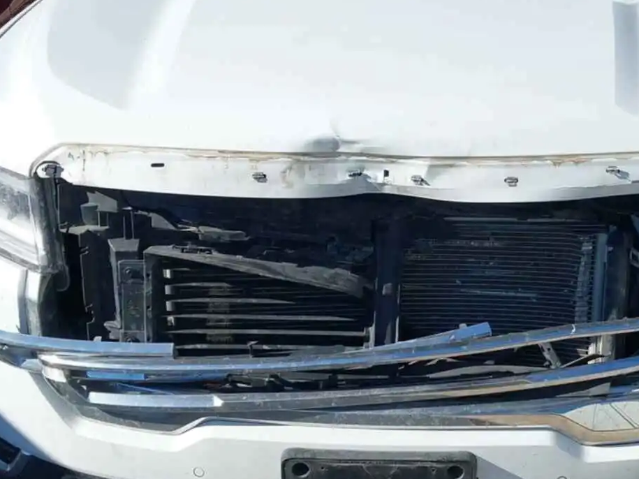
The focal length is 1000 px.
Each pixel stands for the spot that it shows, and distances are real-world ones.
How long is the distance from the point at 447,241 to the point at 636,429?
1.77 feet

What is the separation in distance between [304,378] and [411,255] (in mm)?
351

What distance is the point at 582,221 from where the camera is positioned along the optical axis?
2003 millimetres

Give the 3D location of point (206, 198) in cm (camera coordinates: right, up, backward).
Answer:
(-22, 8, -202)

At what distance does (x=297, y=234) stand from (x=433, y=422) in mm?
496

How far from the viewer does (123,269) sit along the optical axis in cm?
207

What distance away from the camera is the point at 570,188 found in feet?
5.93

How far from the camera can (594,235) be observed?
200cm

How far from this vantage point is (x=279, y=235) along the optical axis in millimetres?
2063

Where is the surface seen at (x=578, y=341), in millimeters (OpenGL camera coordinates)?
(521, -207, -1961)

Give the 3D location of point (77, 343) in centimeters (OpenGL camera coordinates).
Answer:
(-45, -20, -194)

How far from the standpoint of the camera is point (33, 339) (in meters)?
1.97

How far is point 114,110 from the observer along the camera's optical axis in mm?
2007

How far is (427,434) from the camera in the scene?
1794mm

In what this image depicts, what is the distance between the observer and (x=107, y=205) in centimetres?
203

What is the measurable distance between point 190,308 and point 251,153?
392mm

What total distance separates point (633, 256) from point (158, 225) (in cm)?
97

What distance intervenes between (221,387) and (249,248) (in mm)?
312
